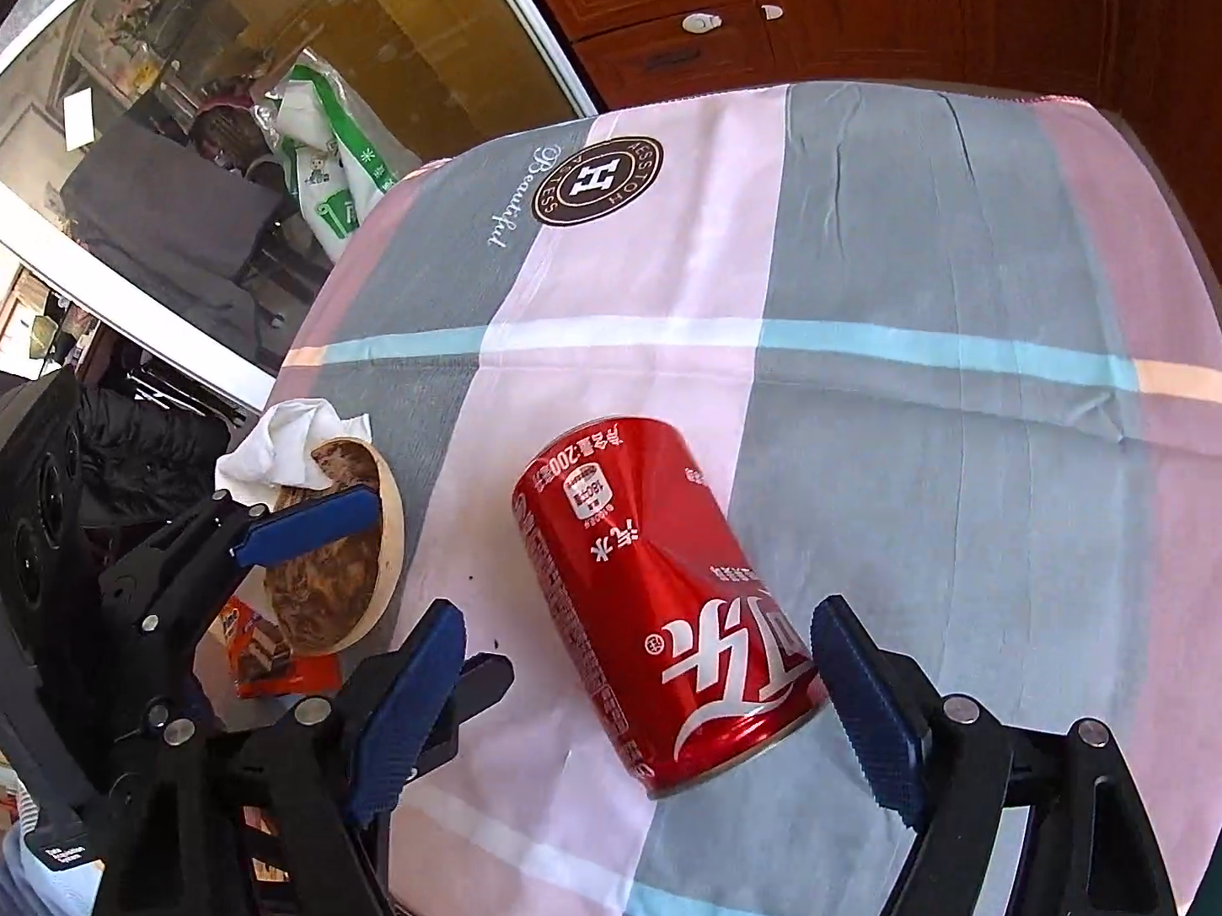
[request] 10 cm: is the red Coca-Cola can wider than that?
[reply] No
[request] Give an estimate of the distance between the red Coca-Cola can at [667, 602] and the red snack wrapper at [275, 666]. Use centimeters. A rough figure will do. Tell me briefly.
[reply] Straight line: 22 cm.
